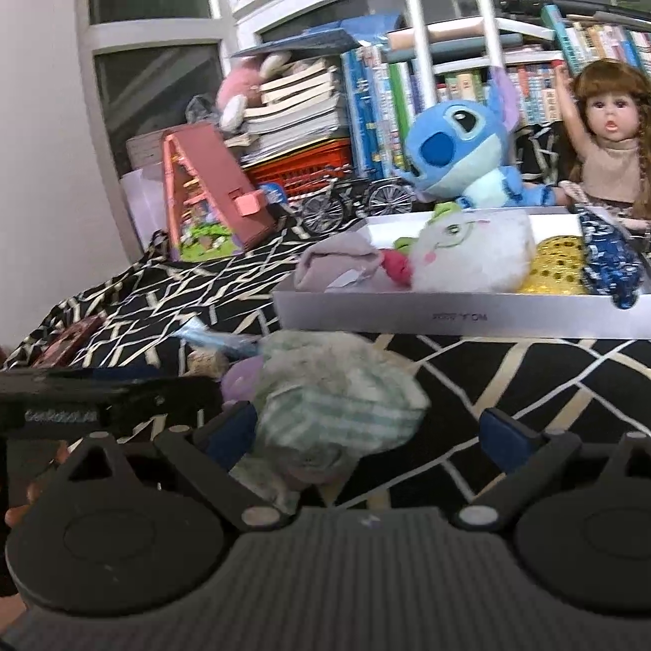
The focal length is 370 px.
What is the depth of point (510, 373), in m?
0.211
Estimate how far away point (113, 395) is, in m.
0.134
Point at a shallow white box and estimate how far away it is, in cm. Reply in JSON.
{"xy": [470, 315], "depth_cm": 24.4}
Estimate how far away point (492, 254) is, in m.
0.242
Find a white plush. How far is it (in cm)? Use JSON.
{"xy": [476, 250], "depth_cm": 24.5}
